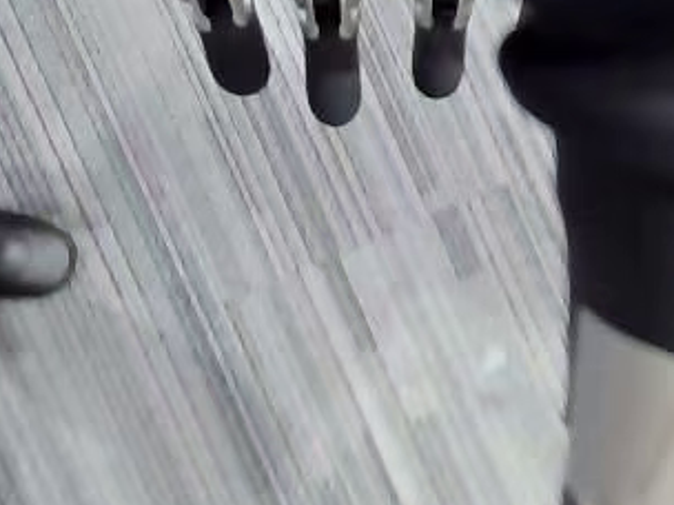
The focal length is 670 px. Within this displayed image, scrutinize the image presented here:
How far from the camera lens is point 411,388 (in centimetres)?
59.9

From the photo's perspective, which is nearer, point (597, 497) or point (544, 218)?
point (597, 497)

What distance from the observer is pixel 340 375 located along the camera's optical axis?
1.930ft

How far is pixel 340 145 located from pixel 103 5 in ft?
0.725

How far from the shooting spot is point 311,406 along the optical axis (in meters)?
0.585

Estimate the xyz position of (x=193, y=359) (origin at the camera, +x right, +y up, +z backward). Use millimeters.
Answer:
(-114, -85, -566)

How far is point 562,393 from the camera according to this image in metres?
0.625

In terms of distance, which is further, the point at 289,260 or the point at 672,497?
the point at 289,260

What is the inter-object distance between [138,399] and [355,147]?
0.271 m

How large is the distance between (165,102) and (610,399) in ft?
1.755

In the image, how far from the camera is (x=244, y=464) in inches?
22.69

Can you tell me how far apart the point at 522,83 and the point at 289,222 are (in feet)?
1.708

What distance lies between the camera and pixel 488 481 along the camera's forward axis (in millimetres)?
614

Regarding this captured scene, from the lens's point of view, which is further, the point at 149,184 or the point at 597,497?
the point at 149,184

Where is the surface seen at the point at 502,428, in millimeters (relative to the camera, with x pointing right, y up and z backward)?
(152, -160, -616)

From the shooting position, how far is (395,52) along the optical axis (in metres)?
0.594

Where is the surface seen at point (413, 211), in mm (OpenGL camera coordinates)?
(69, 37, -597)

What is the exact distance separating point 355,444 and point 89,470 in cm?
20.9

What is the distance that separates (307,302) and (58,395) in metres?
0.199

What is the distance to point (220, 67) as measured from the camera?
159 mm

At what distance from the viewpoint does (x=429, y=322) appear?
601 mm
